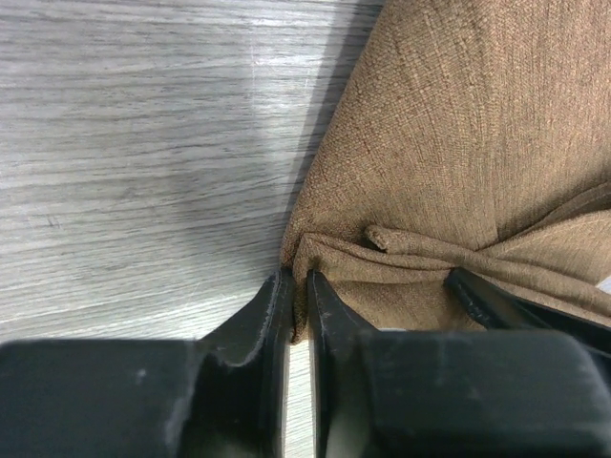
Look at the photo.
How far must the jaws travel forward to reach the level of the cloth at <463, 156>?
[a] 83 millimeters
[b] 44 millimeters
[b] 44 millimeters
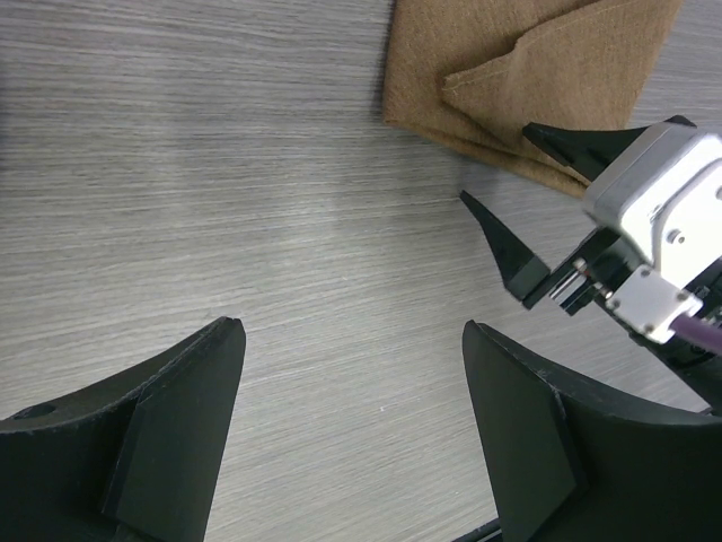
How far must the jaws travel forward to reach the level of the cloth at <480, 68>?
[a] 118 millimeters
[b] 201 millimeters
[b] 201 millimeters
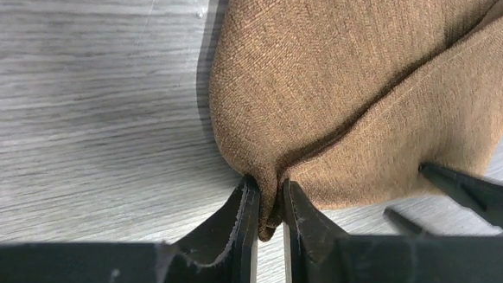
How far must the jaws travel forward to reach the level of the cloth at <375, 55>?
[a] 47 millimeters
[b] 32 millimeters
[a] 47 millimeters
